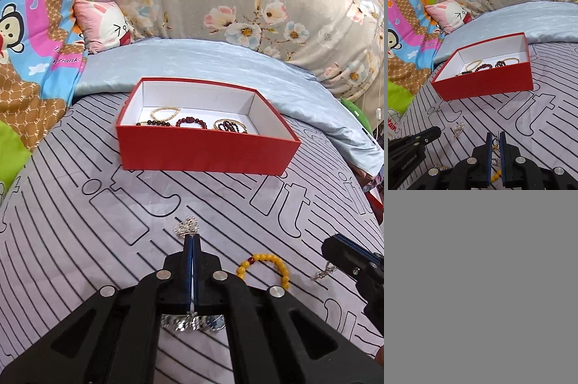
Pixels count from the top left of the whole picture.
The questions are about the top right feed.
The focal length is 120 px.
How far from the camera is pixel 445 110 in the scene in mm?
294

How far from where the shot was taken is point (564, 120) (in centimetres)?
16.4

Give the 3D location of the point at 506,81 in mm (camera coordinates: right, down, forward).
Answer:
(45, -26, 235)

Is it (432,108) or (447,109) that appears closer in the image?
(447,109)

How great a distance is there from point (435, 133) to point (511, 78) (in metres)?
0.16

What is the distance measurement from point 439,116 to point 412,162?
204mm

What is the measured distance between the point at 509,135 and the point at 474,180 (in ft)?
0.46

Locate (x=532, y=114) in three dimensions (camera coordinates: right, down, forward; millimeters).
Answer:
(84, 33, 198)

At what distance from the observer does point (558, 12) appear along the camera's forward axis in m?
0.54

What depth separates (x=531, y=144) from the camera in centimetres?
16.5

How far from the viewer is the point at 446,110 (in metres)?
0.29

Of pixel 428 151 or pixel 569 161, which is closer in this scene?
pixel 569 161

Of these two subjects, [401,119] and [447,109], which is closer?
[447,109]

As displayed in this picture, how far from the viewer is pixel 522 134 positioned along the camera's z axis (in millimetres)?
181

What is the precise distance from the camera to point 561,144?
0.14 metres

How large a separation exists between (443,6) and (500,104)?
101.3 centimetres

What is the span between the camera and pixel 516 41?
0.34 meters
